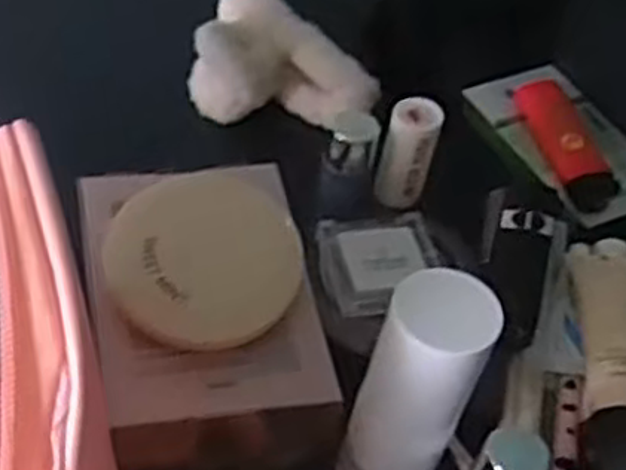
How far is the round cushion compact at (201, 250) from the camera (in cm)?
35.5
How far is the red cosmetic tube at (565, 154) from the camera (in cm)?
43.8
